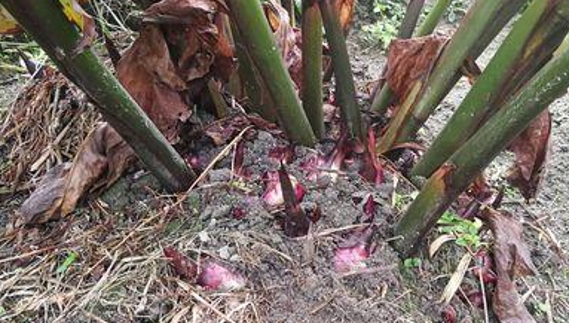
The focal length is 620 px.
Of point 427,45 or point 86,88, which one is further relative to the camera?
point 427,45

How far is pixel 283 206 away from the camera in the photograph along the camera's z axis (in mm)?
969

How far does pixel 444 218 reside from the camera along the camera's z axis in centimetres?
105

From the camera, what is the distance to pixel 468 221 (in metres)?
1.04

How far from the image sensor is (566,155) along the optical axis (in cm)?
138

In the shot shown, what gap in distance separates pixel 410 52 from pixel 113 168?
0.54 meters

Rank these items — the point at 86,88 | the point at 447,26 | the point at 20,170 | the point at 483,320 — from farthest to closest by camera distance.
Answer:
the point at 447,26 > the point at 20,170 > the point at 483,320 > the point at 86,88

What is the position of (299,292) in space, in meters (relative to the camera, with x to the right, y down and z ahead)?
(0.02, 0.18, 0.87)

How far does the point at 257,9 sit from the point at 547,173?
0.81 m

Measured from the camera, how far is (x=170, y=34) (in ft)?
3.18

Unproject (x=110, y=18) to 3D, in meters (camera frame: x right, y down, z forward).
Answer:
(-0.49, -0.41, 1.78)

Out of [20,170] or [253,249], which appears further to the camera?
[20,170]

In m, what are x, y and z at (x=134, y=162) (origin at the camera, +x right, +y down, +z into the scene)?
(-0.25, 0.00, 1.07)

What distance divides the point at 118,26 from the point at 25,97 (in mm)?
533

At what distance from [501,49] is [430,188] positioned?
0.22 metres

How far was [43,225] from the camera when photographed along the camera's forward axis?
1.04 metres

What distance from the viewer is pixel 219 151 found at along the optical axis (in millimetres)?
1067

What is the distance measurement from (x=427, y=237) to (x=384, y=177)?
139mm

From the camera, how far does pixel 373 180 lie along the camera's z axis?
42.1 inches

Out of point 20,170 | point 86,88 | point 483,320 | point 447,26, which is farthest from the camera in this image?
point 447,26

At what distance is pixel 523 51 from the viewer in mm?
809

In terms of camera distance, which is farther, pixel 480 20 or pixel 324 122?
pixel 324 122

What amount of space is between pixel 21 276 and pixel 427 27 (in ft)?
2.87
